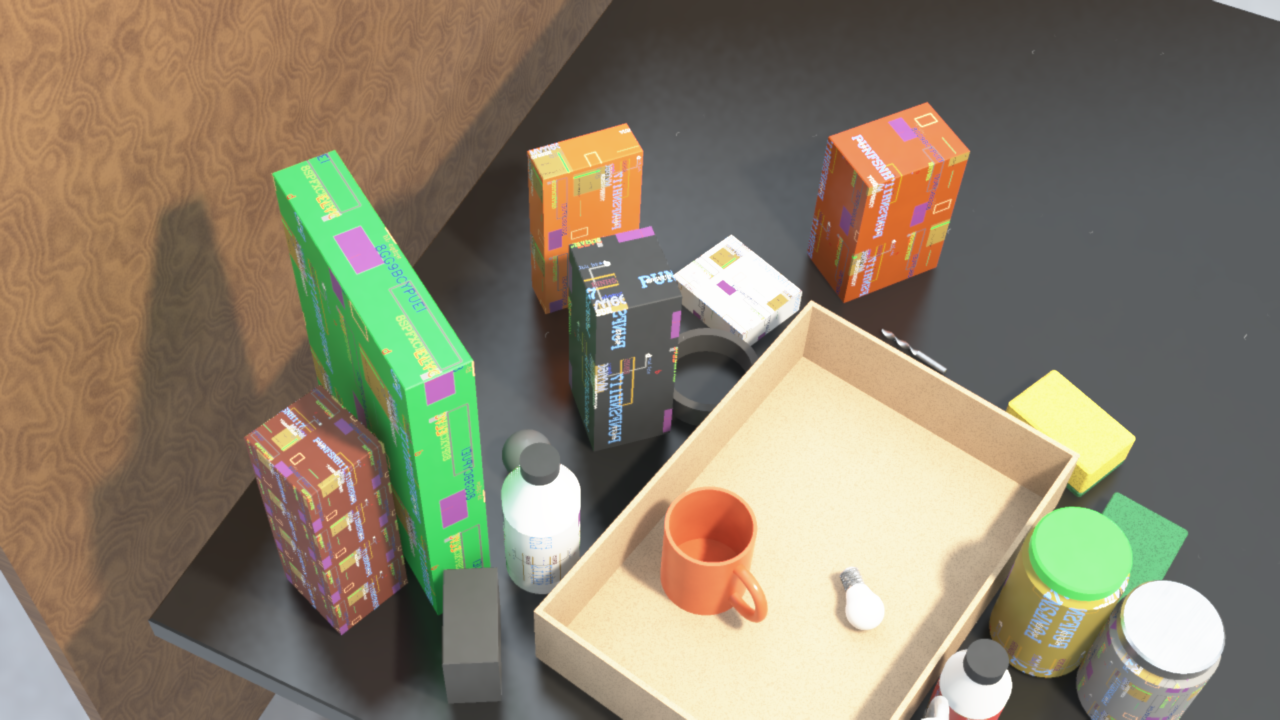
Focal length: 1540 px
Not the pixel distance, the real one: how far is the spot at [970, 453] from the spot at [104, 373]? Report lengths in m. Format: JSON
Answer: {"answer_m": 0.73}
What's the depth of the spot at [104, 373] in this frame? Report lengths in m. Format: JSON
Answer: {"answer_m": 1.25}
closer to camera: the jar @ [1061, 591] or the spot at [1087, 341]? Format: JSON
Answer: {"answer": "jar @ [1061, 591]"}
